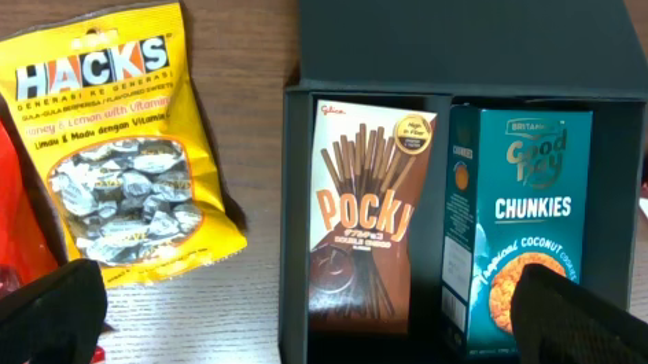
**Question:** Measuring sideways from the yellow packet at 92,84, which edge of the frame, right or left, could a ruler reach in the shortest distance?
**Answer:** left

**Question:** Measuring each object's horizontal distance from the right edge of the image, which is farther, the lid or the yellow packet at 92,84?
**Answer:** the yellow packet

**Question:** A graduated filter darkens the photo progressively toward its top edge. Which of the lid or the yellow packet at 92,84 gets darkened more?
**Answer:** the lid

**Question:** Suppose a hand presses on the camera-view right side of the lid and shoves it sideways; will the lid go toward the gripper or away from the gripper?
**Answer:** toward the gripper

